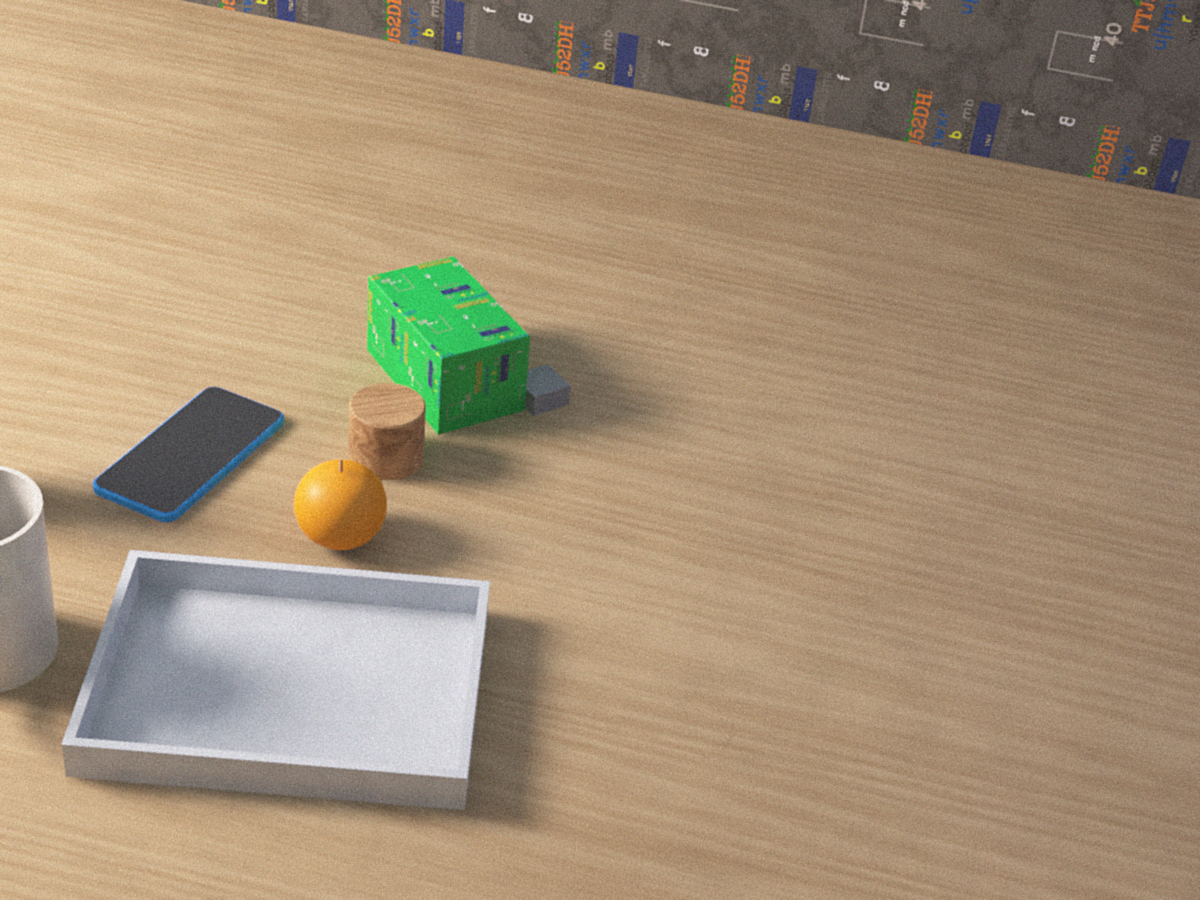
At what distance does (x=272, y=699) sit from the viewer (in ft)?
3.78

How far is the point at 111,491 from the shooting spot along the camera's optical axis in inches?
50.66

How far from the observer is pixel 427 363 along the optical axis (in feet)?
4.48

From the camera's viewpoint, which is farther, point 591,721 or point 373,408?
point 373,408

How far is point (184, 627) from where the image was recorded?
1.20 m

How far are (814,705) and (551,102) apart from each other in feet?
2.66

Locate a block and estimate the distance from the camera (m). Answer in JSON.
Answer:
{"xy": [545, 390], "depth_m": 1.408}

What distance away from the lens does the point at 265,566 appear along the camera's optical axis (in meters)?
1.21

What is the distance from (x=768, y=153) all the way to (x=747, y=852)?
847 millimetres

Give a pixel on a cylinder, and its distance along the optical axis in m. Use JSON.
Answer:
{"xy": [387, 430], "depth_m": 1.308}

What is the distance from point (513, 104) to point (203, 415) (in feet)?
1.87

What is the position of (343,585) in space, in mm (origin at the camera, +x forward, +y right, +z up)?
(1218, -164, -87)

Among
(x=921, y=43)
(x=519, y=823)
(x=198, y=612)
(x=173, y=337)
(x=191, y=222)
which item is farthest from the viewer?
(x=921, y=43)

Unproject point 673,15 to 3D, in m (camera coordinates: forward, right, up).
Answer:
(1.796, 0.069, 0.410)

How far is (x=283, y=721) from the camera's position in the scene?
1.14m

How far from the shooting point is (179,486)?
4.256 feet

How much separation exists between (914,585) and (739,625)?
0.438ft

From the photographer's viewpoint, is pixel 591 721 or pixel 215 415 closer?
pixel 591 721

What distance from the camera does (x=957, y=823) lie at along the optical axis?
112.6cm
